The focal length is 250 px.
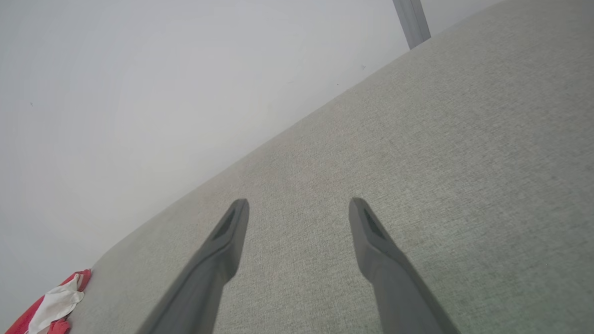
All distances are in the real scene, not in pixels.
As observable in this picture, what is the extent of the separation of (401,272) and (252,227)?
233mm

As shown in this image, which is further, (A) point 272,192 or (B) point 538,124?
(A) point 272,192

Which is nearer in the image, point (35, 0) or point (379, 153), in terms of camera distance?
point (379, 153)

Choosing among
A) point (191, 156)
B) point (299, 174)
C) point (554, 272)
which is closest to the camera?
point (554, 272)

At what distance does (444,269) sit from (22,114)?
859mm

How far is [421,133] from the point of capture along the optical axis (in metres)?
0.236

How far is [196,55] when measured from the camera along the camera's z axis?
0.512 meters

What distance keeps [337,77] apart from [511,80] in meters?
0.377

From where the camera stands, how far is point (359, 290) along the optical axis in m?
0.178

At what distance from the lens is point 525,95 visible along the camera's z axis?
0.661 ft

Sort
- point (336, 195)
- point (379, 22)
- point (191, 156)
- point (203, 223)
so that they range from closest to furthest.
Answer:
point (336, 195) < point (203, 223) < point (379, 22) < point (191, 156)

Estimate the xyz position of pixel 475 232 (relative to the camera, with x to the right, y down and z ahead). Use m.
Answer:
(0.115, 0.042, 0.160)

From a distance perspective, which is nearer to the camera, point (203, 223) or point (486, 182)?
point (486, 182)

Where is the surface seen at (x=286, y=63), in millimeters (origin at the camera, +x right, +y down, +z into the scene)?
(-23, -227, 537)

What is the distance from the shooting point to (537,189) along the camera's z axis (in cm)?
15.3

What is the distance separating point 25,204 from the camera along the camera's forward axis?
681mm

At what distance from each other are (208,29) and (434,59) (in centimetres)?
41.9

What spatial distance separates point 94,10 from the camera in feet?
1.483

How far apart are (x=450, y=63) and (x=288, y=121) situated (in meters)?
0.377

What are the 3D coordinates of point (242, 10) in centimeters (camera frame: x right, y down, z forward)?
(-10.7, -30.8, 47.4)

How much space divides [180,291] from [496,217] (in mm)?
183

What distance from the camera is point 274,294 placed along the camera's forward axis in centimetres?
21.5

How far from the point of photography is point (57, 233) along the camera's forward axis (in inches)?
29.59
